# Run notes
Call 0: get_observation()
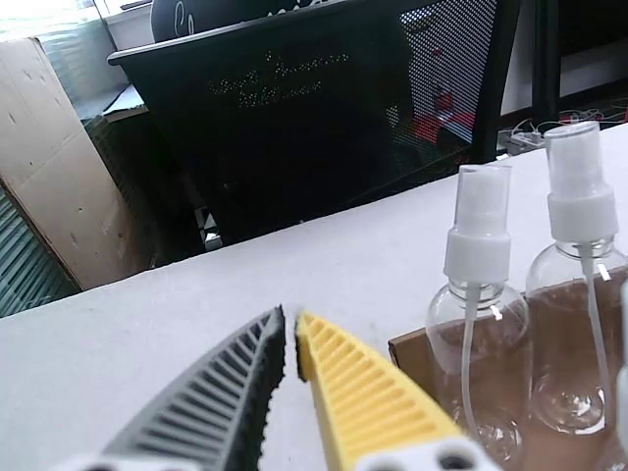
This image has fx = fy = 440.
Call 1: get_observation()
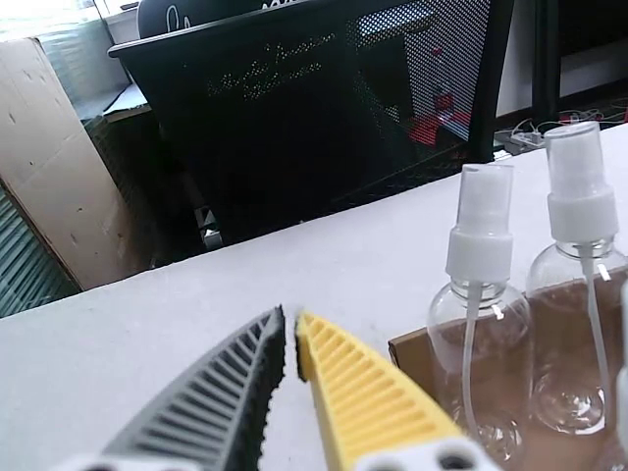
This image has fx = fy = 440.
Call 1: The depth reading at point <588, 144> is 164 millimetres.
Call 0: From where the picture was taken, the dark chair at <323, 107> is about 599 millimetres away.
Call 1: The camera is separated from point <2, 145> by 964 millimetres.
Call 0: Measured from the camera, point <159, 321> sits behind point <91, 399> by 62 millimetres.
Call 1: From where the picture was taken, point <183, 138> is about 597 millimetres away.
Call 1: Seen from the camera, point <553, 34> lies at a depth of 1874 millimetres.
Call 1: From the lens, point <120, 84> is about 1875 millimetres away.
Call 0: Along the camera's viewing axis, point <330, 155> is 652 millimetres out.
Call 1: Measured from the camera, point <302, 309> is 360 millimetres away.
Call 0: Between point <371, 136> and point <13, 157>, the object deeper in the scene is point <13, 157>.
